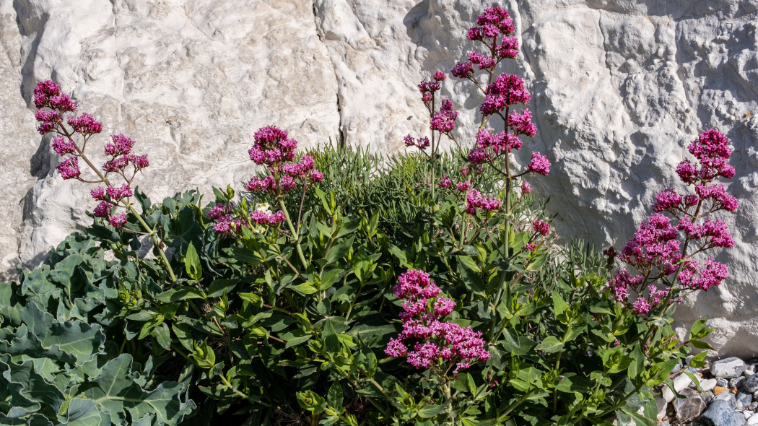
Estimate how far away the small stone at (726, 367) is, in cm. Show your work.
Endpoints: (711, 372), (746, 364)
True size: about 24.9 cm
Size in the image = sqrt((746 - 711)^2 + (372 - 364)^2) = 36 px
Focal length: about 560 px
Depth = focal length * true size / size in the image = 560 * 24.9 / 36 = 387.3 cm
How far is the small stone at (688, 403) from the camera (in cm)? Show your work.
Endpoints: (676, 417), (703, 400)
True size: about 20.8 cm
Size in the image = sqrt((703 - 676)^2 + (417 - 400)^2) = 32 px
Depth = focal length * true size / size in the image = 560 * 20.8 / 32 = 364.0 cm
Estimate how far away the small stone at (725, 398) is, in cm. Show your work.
Endpoints: (714, 396), (736, 405)
True size: about 15.2 cm
Size in the image = sqrt((736 - 714)^2 + (405 - 396)^2) = 24 px
Depth = focal length * true size / size in the image = 560 * 15.2 / 24 = 354.7 cm
